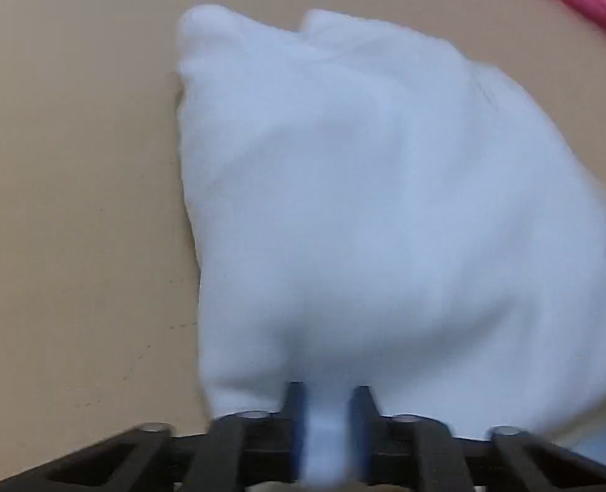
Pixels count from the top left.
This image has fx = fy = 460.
In this image, the depth of the spot at pixel (x=137, y=314) is roughly 20.2 centimetres.
The depth of the spot at pixel (x=555, y=107) is 40.4 centimetres.
Of the spot at pixel (x=120, y=99) and the spot at pixel (x=80, y=410), the one in front from the camera's view is the spot at pixel (x=80, y=410).
From the spot at pixel (x=120, y=99) to the spot at pixel (x=80, y=410) it is 21.1 centimetres.
The z-distance from the camera to the spot at pixel (x=36, y=216) is 22.6 centimetres.
